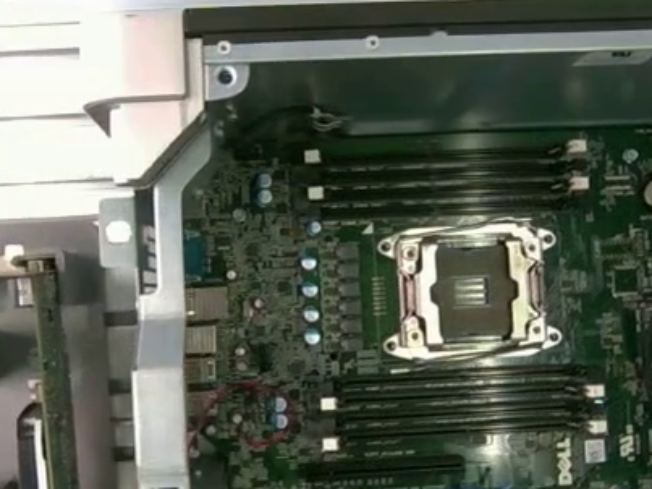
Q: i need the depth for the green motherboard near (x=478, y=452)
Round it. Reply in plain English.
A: Depth: 14 inches.
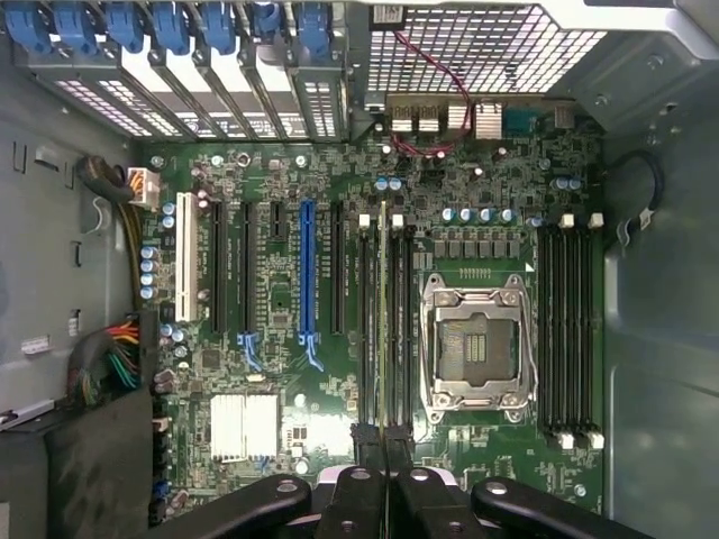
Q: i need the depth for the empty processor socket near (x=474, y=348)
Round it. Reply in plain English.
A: Depth: 12 inches.
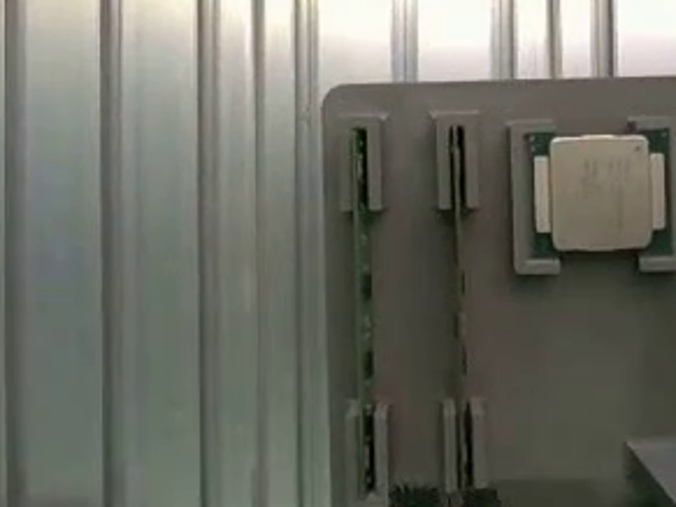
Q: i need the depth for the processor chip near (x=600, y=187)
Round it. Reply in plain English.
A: Depth: 13 inches.
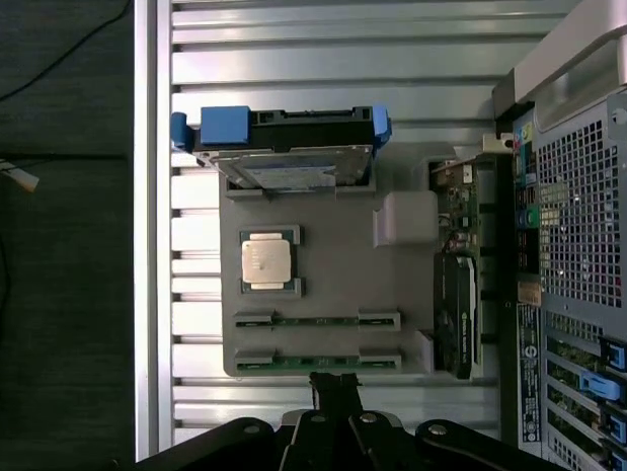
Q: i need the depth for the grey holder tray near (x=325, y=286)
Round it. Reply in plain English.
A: Depth: 14 inches.
